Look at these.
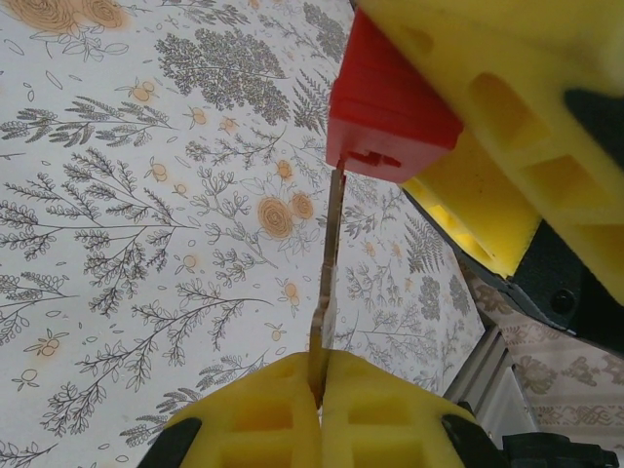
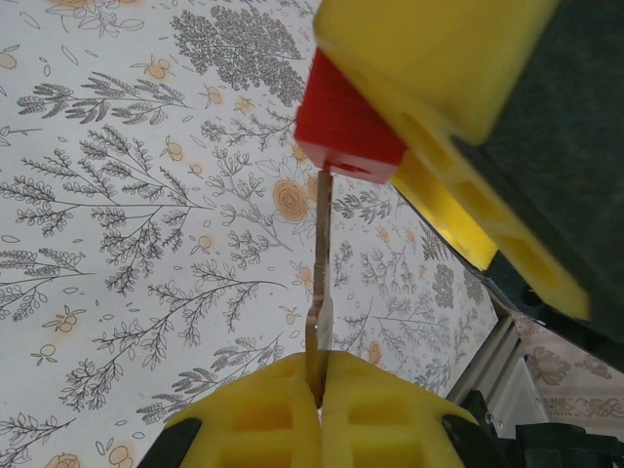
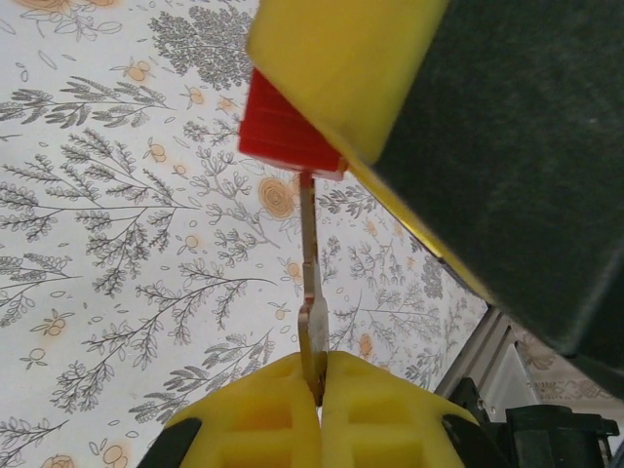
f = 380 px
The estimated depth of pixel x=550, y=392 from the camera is 619 mm.
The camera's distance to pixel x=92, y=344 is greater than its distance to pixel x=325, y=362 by 117 mm.
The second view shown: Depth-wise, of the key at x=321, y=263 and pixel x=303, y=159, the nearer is the key at x=321, y=263.
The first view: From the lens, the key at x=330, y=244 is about 90 mm away.
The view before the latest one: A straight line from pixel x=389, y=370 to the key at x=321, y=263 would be 310 mm long.
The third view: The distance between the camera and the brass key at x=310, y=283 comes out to 84 mm.
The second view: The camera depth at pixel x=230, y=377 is 247 mm.
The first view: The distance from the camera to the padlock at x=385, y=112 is 57 mm.
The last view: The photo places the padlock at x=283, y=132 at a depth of 71 mm.
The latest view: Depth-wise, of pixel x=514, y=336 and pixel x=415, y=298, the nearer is pixel x=415, y=298.
